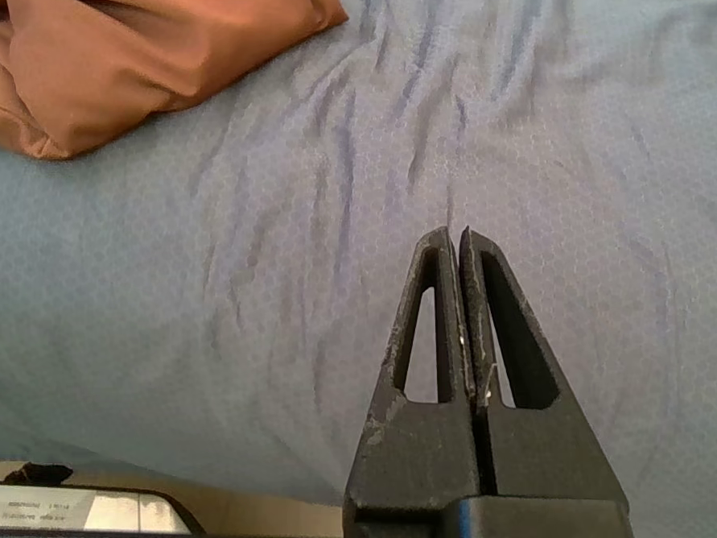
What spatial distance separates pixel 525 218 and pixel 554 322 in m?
0.06

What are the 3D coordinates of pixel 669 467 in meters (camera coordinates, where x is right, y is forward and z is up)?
(0.144, 0.227, -0.092)

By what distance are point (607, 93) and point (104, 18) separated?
30.8 centimetres

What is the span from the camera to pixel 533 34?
1.142ft

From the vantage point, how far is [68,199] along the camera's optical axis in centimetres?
31.8

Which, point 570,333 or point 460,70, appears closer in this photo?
point 570,333

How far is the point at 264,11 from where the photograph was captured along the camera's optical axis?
1.099ft

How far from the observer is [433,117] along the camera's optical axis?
0.32 meters

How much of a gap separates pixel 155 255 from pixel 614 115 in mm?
282

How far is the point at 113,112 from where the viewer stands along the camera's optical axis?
309 mm

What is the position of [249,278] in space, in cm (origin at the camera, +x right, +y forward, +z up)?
(-5.7, 28.1, -0.5)

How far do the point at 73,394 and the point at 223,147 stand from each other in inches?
6.37

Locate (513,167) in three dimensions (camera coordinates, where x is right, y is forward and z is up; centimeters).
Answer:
(9.0, 29.3, 5.9)

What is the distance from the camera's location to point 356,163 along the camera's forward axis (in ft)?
1.01

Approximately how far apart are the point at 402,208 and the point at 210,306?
0.374 ft

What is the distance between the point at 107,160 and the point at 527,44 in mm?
281

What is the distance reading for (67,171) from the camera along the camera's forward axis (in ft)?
1.07

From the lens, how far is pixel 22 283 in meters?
0.30

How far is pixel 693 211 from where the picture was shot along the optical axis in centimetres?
26.6

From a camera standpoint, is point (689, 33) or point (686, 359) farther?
point (689, 33)
